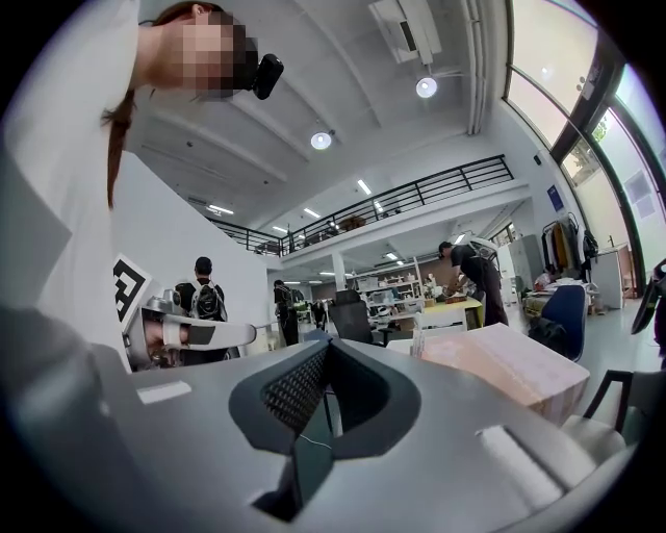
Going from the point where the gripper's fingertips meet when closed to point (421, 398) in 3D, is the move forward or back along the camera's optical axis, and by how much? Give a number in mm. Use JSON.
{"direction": "back", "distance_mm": 58}

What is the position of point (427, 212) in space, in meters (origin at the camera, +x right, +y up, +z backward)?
(2.192, 1.166, -3.219)

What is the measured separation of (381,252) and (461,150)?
4206 millimetres

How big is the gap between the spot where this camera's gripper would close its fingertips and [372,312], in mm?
4488

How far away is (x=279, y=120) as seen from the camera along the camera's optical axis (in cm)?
367.5

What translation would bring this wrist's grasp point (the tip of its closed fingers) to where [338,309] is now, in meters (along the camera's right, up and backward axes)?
(0.082, -0.492, -1.690)

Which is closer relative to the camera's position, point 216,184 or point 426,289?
point 426,289

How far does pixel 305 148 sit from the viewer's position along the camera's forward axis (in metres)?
4.77

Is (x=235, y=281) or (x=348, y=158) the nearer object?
(x=235, y=281)

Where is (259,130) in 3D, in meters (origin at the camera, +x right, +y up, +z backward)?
(-2.278, 4.163, -3.791)

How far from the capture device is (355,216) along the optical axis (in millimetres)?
4656

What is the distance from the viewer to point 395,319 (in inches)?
136.99

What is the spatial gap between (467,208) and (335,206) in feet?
17.93

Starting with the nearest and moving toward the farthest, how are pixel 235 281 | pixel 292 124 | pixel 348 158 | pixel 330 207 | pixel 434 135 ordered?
1. pixel 235 281
2. pixel 434 135
3. pixel 292 124
4. pixel 348 158
5. pixel 330 207

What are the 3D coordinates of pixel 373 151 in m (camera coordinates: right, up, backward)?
(1.322, 3.631, -4.386)

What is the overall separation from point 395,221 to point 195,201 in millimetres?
7755

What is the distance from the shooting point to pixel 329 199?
666.5 cm

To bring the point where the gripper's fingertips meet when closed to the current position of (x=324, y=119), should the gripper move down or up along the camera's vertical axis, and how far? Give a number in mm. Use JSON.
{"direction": "up", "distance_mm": 4405}

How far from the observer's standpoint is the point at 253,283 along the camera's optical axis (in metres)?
3.11

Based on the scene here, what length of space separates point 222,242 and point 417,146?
5637mm

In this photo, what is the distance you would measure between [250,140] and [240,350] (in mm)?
5899

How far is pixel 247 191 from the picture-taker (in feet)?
19.29

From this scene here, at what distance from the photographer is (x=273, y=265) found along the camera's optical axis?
17.610 ft

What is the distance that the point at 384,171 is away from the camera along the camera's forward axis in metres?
4.92

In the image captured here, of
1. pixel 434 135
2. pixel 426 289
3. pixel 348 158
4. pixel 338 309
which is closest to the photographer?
pixel 338 309

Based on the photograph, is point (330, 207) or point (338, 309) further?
point (330, 207)

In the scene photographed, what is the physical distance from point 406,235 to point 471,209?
1757 millimetres
